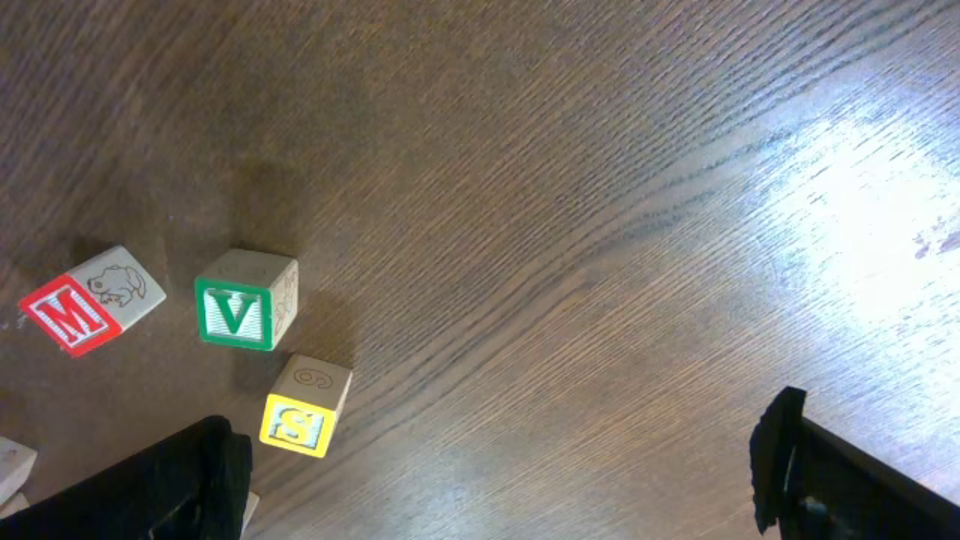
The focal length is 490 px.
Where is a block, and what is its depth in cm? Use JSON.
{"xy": [248, 282], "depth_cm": 19.0}
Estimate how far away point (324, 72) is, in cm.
18.1
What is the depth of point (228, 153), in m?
0.195
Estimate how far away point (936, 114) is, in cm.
18.3
